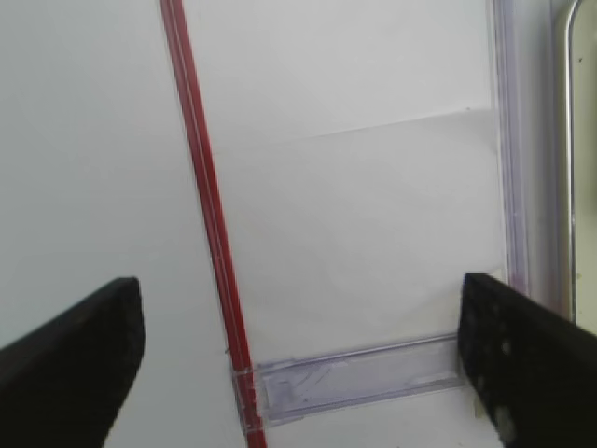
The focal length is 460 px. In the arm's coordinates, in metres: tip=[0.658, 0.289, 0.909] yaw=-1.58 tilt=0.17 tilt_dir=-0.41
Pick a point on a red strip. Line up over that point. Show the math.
Red strip: pixel (174, 23)
Where the gripper would land: (282, 201)
Error right in the image ≈ -0.052 m
Error up in the image ≈ 0.092 m
Image right, in the arm's axes = (cos(yaw), sin(yaw)) = (cos(-1.58), sin(-1.58)) = (-0.009, -1.000)
Image up, in the arm's axes = (-sin(yaw), cos(yaw)) = (1.000, -0.009)
Move = error right × image right + error up × image up = -0.052 × (-0.009, -1.000) + 0.092 × (1.000, -0.009) = (0.092, 0.051) m
New position = tip + move = (0.658, 0.289) + (0.092, 0.051) = (0.750, 0.340) m
Distance to move = √(0.092² + 0.051²) = 0.105 m
Already lined up (within 0.02 m)? 0.105 ≥ 0.02, so no
